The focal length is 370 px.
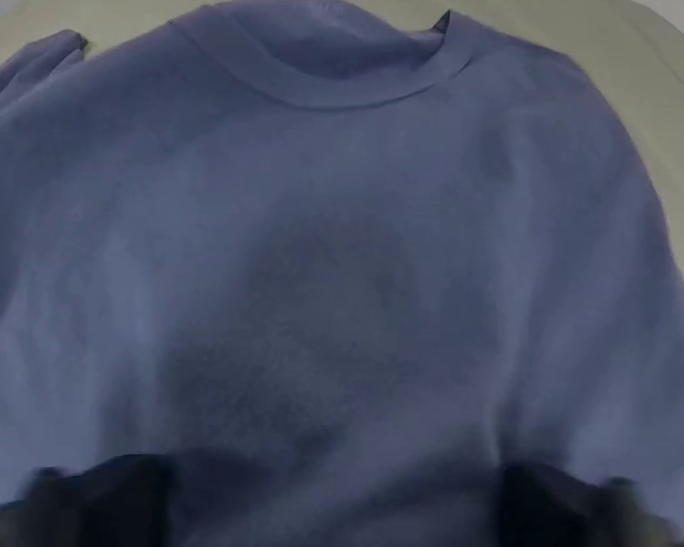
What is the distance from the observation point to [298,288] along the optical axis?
0.110m

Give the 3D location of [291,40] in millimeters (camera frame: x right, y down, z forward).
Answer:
(-22, -106, 149)

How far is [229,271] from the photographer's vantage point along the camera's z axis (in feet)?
0.362

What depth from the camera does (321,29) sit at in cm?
15.2

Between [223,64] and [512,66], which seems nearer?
[223,64]

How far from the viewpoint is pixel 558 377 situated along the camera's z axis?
109 millimetres

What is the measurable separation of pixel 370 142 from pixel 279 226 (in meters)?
0.049

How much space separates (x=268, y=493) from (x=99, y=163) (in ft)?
0.417

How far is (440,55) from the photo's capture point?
167 millimetres

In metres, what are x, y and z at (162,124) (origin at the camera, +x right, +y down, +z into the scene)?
(-0.068, -0.058, 0.126)

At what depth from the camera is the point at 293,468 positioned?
93 millimetres

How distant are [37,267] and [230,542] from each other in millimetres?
114

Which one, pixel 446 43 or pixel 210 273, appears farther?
pixel 446 43

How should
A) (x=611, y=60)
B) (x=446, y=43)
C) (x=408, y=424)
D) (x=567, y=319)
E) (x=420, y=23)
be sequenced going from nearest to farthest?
(x=408, y=424) < (x=567, y=319) < (x=446, y=43) < (x=420, y=23) < (x=611, y=60)

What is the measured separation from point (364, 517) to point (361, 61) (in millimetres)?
180

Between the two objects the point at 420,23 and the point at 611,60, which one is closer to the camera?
the point at 420,23

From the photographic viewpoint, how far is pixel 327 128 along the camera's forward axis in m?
0.136

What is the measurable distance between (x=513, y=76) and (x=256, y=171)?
0.147 m

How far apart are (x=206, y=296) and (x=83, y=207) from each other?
61 millimetres

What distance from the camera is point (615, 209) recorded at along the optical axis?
5.40 inches

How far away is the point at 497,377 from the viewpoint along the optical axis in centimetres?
10.5

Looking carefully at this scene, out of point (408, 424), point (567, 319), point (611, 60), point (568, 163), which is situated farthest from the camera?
point (611, 60)

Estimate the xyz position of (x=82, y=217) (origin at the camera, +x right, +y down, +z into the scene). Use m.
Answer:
(-0.092, -0.021, 0.111)
